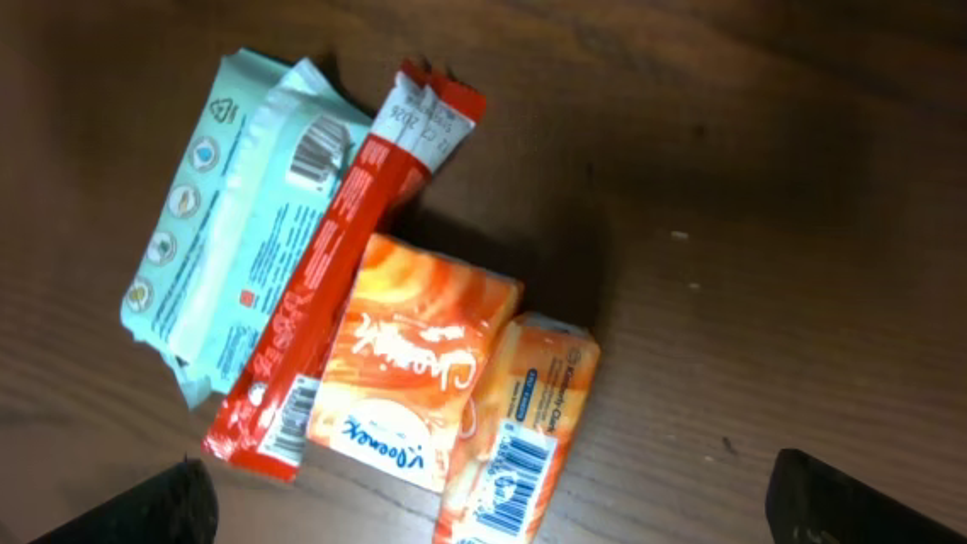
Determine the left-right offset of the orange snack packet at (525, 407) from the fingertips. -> 12 mm to the right
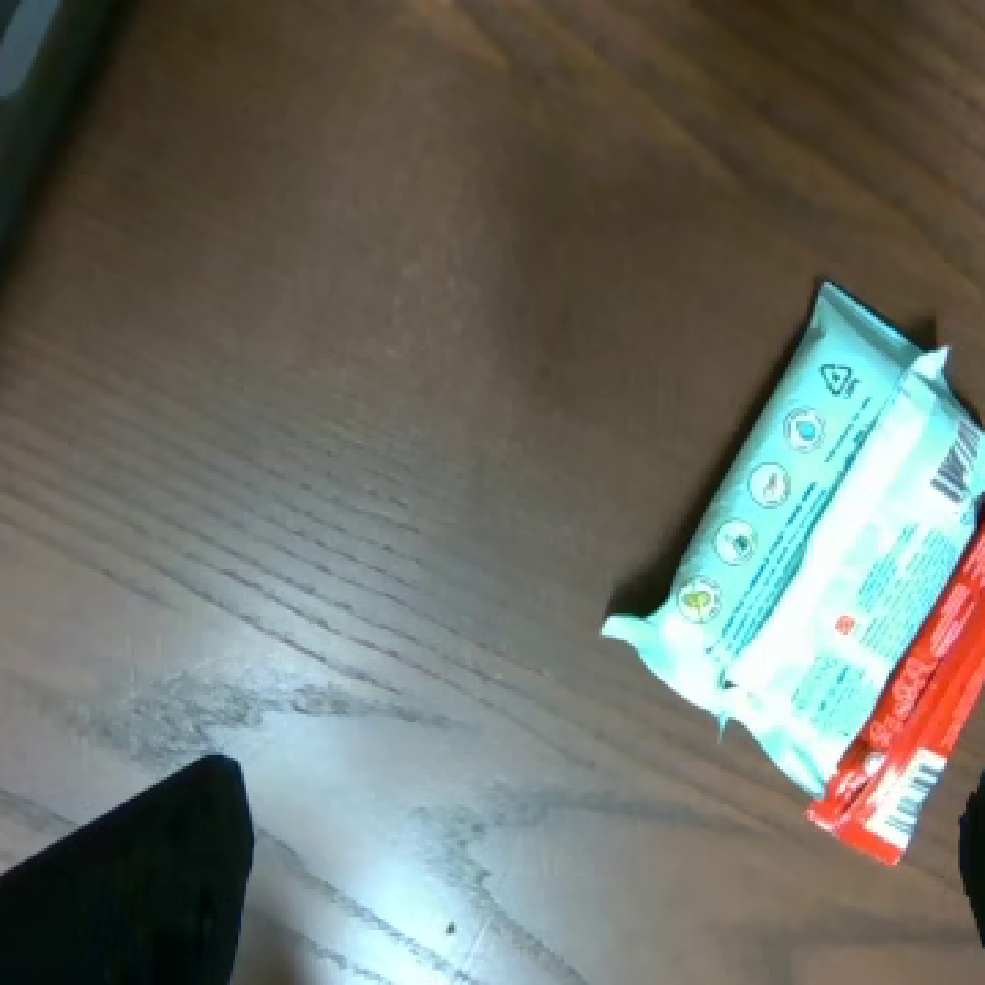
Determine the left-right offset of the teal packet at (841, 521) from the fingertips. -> 69 mm to the right
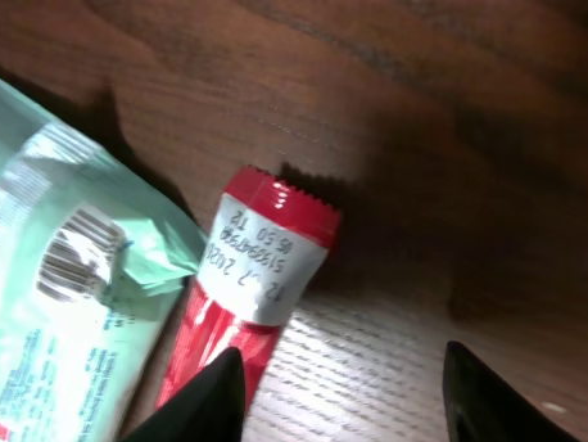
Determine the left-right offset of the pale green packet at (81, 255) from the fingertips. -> 63 mm to the left
